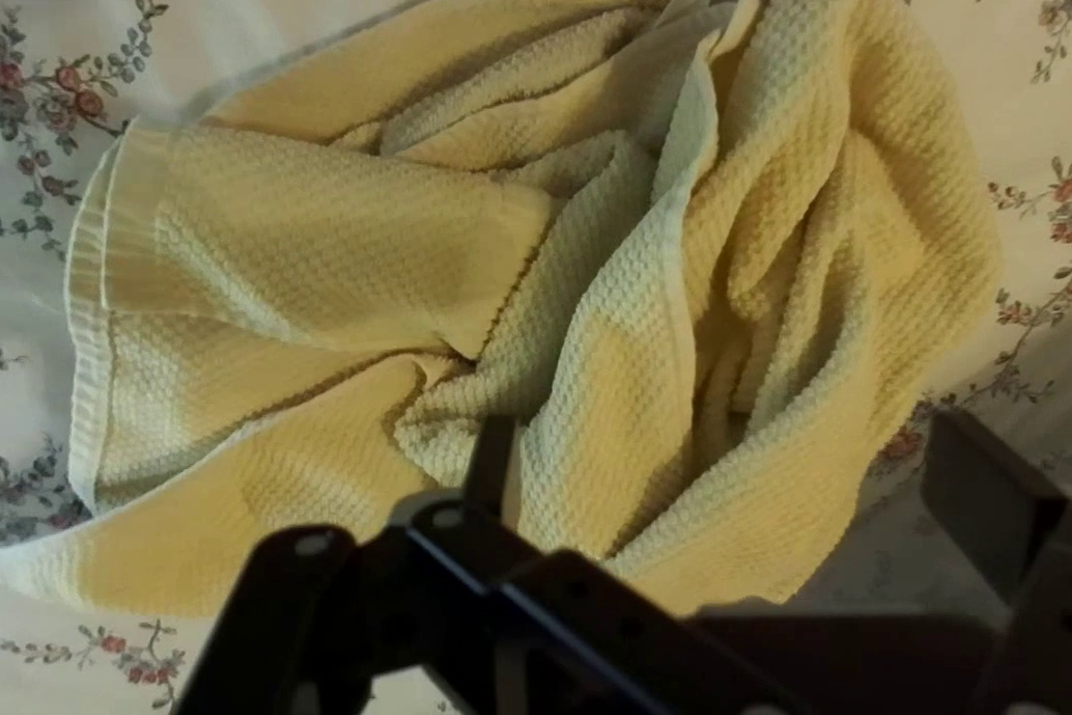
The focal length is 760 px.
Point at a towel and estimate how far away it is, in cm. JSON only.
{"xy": [591, 210], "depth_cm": 27.6}
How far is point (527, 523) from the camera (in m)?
0.28
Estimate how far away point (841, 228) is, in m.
0.28
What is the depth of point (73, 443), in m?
0.32
